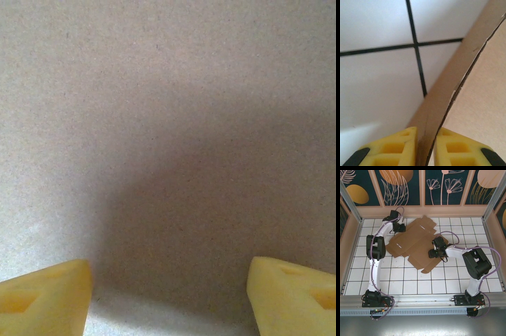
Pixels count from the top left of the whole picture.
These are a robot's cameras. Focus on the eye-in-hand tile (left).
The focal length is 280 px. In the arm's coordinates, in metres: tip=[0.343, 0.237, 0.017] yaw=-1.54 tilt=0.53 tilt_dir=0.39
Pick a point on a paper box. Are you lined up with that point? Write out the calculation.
Paper box: at (164, 105)
Where the gripper would land: (174, 266)
Gap right in the image ≈ -0.002 m
Gap up in the image ≈ 0.058 m
Image right, in the arm's axes = (cos(yaw), sin(yaw)) = (cos(-1.54), sin(-1.54)) = (0.031, -1.000)
Image up, in the arm's axes = (-sin(yaw), cos(yaw)) = (1.000, 0.031)
Move = gap right * image right + gap up * image up = -0.002 * (0.031, -1.000) + 0.058 * (1.000, 0.031) = (0.058, 0.004) m
Goal = tip + move = (0.343, 0.237) + (0.058, 0.004) = (0.401, 0.241) m
Length of the move = sqrt(0.058^2 + 0.004^2) = 0.058 m
Lined up (within 0.02 m)? 0.058 >= 0.02, so no
